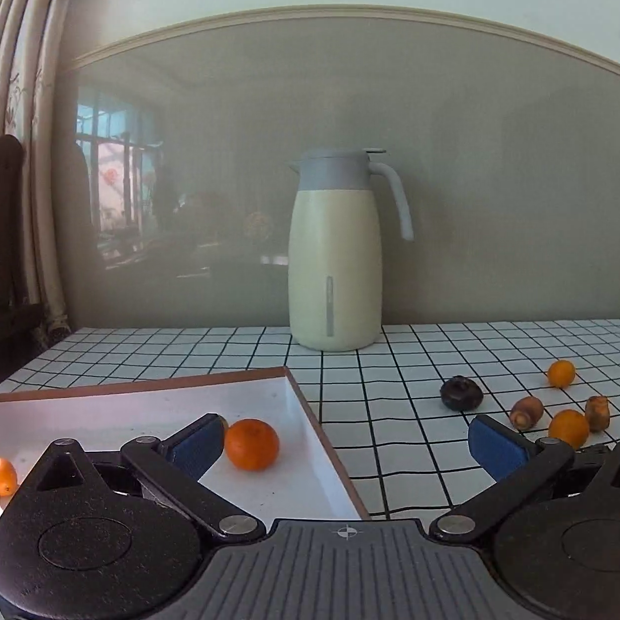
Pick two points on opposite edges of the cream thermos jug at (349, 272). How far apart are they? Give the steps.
True size ≈ 26.5 cm
Edge pixels: (348, 350), (352, 149)
Size in the image = √((352 − 348)² + (350 − 149)²) = 201 px
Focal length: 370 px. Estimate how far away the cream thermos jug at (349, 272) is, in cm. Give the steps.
Distance from the camera = focal length × true size ÷ size in the image = 370 × 26.5 ÷ 201 = 48.8 cm
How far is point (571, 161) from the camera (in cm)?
55.7
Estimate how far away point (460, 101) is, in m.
0.525
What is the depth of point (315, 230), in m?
0.458
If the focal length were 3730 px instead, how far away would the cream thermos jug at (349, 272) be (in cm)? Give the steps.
Distance from the camera = focal length × true size ÷ size in the image = 3730 × 26.5 ÷ 201 = 491.8 cm
